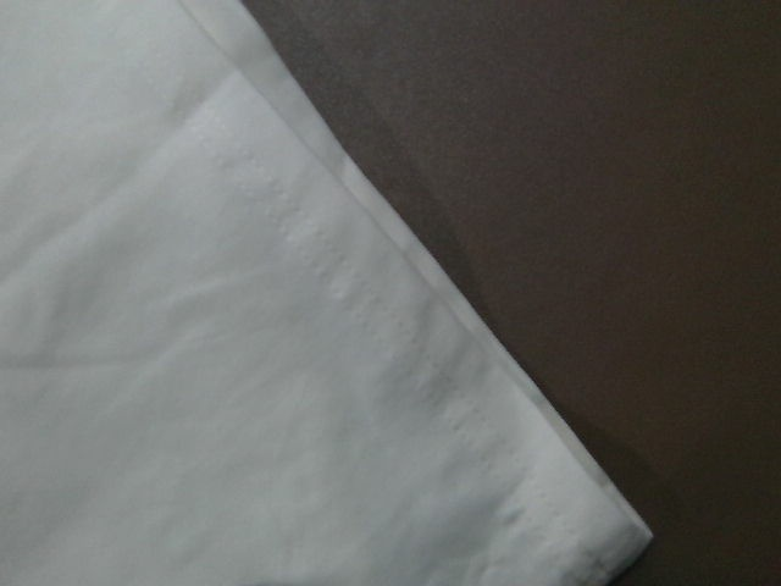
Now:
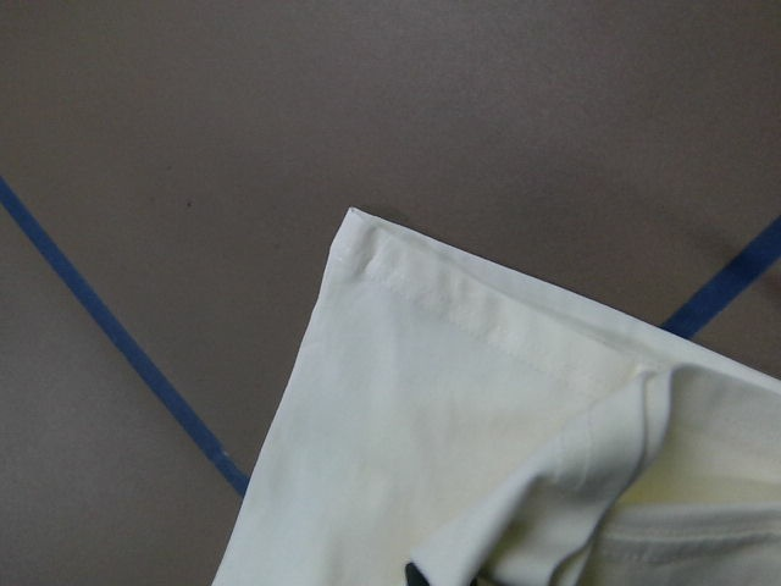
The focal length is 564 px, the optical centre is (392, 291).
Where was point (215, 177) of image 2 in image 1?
out of view
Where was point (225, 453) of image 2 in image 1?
out of view
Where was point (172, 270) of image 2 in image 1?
out of view
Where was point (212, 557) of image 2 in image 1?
out of view
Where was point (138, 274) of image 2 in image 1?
out of view
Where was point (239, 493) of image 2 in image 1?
out of view
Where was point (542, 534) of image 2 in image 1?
out of view
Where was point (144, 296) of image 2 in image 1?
out of view
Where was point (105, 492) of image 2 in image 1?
out of view
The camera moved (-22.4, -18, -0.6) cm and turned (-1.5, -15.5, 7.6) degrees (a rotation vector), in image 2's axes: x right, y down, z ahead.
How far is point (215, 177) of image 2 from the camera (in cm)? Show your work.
In image 1: out of view, so can't triangulate
Depth by eye ~ 26.0 cm
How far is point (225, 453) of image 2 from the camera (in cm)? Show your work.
In image 1: out of view, so can't triangulate
Depth by eye ~ 25.7 cm
